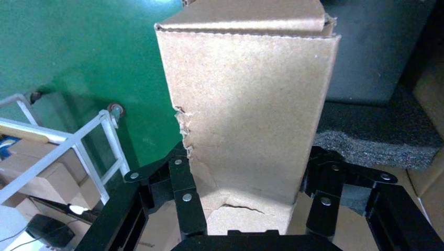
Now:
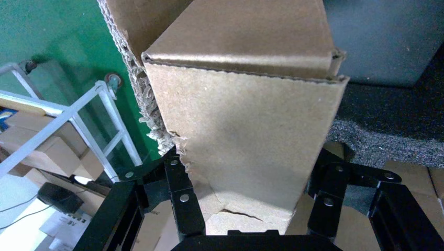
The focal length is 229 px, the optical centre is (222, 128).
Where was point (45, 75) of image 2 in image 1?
[48, 105]
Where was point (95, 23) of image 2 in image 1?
[103, 58]
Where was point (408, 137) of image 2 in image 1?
[386, 142]
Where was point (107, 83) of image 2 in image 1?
[110, 113]
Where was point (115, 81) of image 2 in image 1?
[117, 111]
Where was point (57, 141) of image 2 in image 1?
[59, 168]
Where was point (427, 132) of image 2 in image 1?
[400, 139]
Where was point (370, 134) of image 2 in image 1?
[356, 141]
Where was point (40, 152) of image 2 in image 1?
[41, 179]
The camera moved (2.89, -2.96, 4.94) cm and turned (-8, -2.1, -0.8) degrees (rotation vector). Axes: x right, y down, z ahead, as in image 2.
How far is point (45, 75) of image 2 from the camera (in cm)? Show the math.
Same point in image 1: (48, 105)
Lens distortion: small
Without the rotation = (48, 105) rotated by (8, 2.1, 0.8) degrees = (57, 71)
Disparity in x = 57 - 45 = 12 px
Pixels from centre = 57 - 222 = -165 px
Depth = (focal length * move right - pixels from centre * move ahead) / disparity = (229 * 2.89 - (-165) * 4.94) / 12 = (661.81 - (-815.1)) / 12 = 1476.91 / 12 = 123.1 cm
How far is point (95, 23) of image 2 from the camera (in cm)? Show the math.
Same point in image 1: (103, 58)
Lens distortion: small
Without the rotation = (103, 58) rotated by (8, 2.1, 0.8) degrees = (109, 21)
Disparity in x = 109 - 95 = 14 px
Pixels from centre = 109 - 222 = -113 px
Depth = (focal length * move right - pixels from centre * move ahead) / disparity = (229 * 2.89 - (-113) * 4.94) / 14 = (661.81 - (-558.22)) / 14 = 1220.03 / 14 = 87.1 cm
